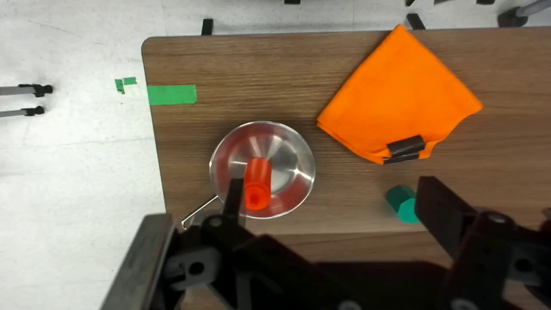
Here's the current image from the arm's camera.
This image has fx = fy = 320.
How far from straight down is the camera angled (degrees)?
21
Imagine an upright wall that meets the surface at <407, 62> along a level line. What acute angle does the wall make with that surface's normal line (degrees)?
4
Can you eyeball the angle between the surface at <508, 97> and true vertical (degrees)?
90
